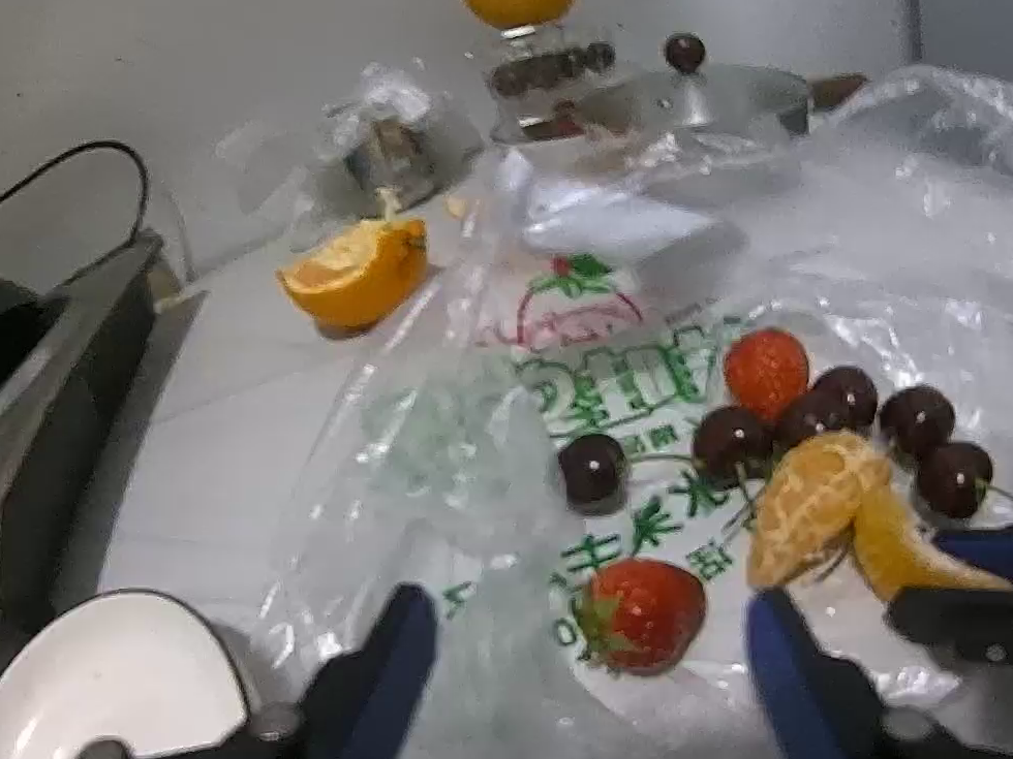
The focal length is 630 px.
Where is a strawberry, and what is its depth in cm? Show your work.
Location: (642, 612)
Edges: (617, 671), (660, 561)
Size in pixels = sqrt((660 - 617)^2 + (671 - 561)^2) = 118 px
Real size: about 3.3 cm
Distance from the camera = focal length * real size / size in pixels = 630 * 3.3 / 118 = 17.6 cm
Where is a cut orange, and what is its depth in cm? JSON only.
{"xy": [354, 272], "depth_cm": 32.7}
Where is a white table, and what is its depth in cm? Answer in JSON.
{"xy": [261, 396], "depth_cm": 33.8}
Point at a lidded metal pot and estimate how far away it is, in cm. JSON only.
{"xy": [725, 96], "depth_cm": 37.5}
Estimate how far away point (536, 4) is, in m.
0.410
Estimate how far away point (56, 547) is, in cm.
26.3
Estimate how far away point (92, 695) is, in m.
0.184
